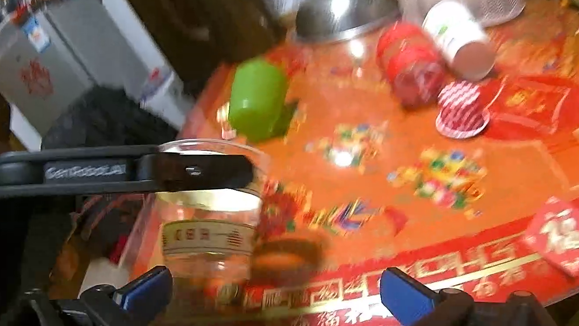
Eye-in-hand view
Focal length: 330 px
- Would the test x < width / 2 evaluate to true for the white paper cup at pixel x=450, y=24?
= no
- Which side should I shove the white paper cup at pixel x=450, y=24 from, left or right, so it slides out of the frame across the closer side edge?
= left
